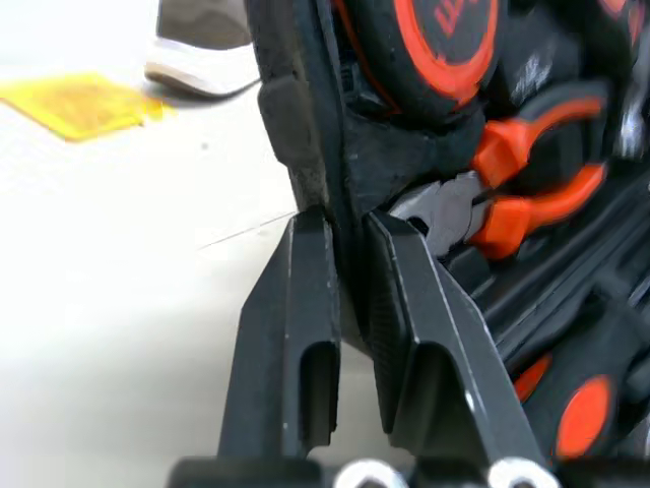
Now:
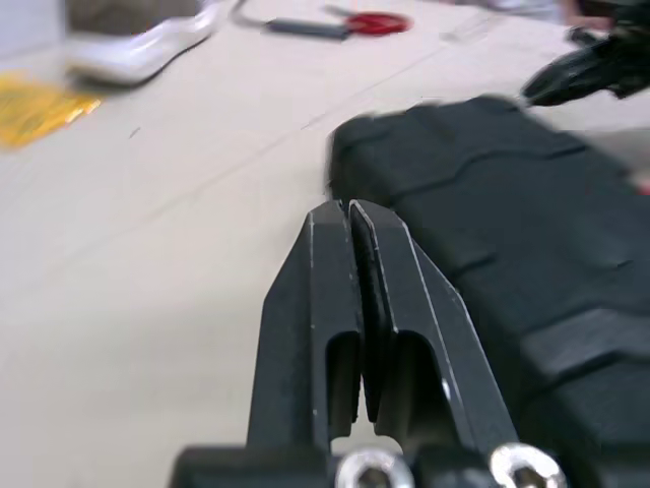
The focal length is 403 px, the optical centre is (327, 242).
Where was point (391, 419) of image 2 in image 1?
on the gripper
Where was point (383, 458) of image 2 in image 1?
on the gripper
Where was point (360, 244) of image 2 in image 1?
on the gripper
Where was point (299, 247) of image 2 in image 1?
on the gripper
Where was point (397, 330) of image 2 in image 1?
on the gripper
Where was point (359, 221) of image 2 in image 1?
on the gripper
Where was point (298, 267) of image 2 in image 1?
on the gripper
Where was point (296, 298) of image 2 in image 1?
on the gripper
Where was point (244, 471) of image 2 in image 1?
on the gripper
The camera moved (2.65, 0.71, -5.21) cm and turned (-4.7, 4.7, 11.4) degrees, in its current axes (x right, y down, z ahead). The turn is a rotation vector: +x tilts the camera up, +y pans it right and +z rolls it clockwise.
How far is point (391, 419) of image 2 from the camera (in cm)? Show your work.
In image 1: it moves with the camera, so can't triangulate
Depth by eye ≈ 6.7 cm
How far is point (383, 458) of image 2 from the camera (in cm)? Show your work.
In image 1: it moves with the camera, so can't triangulate
Depth by eye ≈ 5.7 cm
